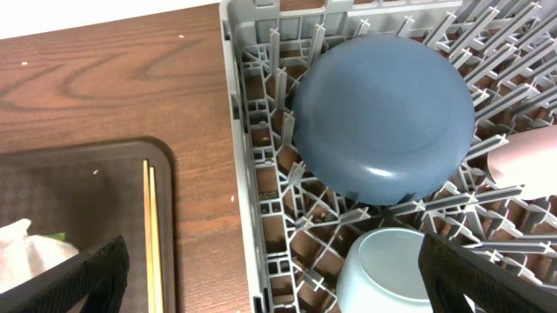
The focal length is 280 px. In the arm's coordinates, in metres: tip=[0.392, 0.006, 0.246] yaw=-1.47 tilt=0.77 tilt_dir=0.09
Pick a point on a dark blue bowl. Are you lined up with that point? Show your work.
Dark blue bowl: pixel (384, 107)
Where the gripper would land if lowered vertically: (274, 257)
Offset right in the image ≈ 0.108 m
Offset up in the image ≈ 0.142 m
Image right, in the arm's axes = (cos(yaw), sin(yaw)) = (cos(-1.47), sin(-1.47)) = (0.101, -0.995)
Image up, in the arm's axes = (-sin(yaw), cos(yaw)) = (0.995, 0.101)
Move = offset right × image right + offset up × image up = 0.108 × (0.101, -0.995) + 0.142 × (0.995, 0.101) = (0.152, -0.093) m
Target = tip + move = (0.392, 0.006) + (0.152, -0.093) = (0.544, -0.087) m
Distance to move = √(0.152² + (-0.093)²) = 0.178 m
Lined up (within 0.02 m)? 0.178 ≥ 0.02, so no
